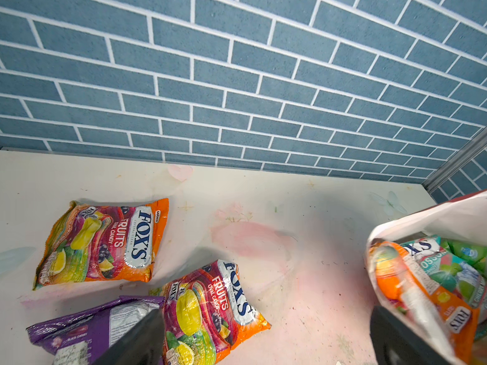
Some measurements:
Operator: Sharing only one half of the picture, left or right, which half would mostly show the candy bag @ (103,243)?
Robot: left
Operator: Suppose the image is cut in two down the middle and only the left piece is saved. Is the purple packet @ (76,337) in the saved piece?
Robot: yes
